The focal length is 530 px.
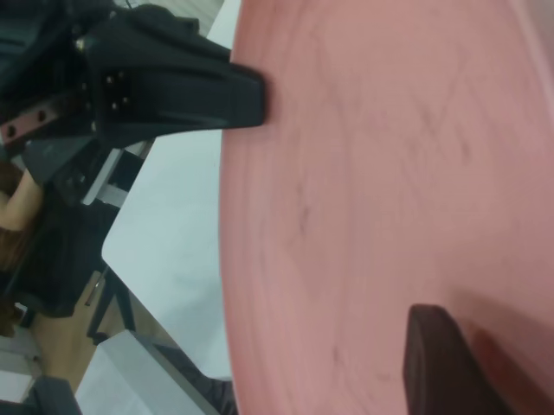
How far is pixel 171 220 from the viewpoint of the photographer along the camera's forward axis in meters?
0.739

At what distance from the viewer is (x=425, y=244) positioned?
0.496ft

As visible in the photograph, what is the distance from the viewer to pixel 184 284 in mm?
652

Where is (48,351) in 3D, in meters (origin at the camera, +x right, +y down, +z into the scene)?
(-1.190, 0.746, 2.826)

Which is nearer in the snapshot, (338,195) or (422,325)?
(422,325)

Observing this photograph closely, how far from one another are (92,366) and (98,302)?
971mm

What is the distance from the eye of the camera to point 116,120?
215 mm

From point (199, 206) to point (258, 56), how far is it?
0.493 meters

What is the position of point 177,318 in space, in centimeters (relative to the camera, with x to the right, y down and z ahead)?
(-11.5, 12.9, 63.6)

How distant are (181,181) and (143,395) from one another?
724 mm

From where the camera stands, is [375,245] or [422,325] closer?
[422,325]

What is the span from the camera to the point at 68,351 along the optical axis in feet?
8.709

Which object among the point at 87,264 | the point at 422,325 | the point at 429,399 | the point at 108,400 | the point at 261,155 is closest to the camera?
the point at 429,399

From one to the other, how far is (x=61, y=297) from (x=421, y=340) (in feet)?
7.452

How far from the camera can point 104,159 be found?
4.333 ft

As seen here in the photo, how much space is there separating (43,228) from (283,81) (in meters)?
1.883

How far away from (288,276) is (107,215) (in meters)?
1.707

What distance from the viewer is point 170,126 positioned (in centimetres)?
21.7

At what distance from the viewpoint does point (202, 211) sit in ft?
2.252

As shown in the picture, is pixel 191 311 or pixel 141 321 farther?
pixel 141 321

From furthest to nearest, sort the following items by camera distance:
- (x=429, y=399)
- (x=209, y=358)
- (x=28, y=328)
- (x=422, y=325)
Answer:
(x=28, y=328) > (x=209, y=358) > (x=422, y=325) > (x=429, y=399)

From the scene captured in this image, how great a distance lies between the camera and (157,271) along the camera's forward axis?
71.4 cm

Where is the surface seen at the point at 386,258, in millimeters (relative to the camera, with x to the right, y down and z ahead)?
(37, 16, 172)
